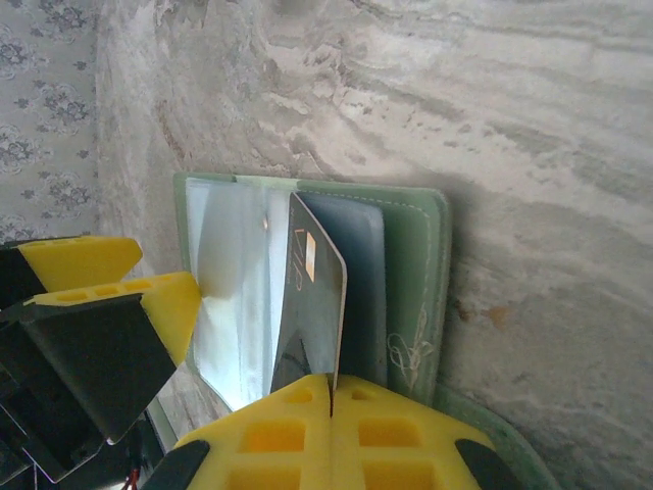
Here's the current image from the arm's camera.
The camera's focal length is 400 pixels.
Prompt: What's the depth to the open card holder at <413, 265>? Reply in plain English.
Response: Measured from the camera, the open card holder at <413, 265> is 86 millimeters away.

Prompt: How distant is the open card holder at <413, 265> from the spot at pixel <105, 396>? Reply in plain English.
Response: Measured in 3D, the distance from the spot at pixel <105, 396> to the open card holder at <413, 265> is 129 millimeters.

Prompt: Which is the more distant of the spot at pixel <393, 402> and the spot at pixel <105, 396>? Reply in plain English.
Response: Between the spot at pixel <393, 402> and the spot at pixel <105, 396>, the object deeper in the scene is the spot at pixel <105, 396>.

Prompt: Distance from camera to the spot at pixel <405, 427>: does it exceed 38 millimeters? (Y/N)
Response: Y

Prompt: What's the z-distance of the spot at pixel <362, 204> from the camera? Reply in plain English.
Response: In camera coordinates, the spot at pixel <362, 204> has a depth of 94 millimeters.

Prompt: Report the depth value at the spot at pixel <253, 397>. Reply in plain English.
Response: The image puts the spot at pixel <253, 397> at a depth of 164 millimeters.

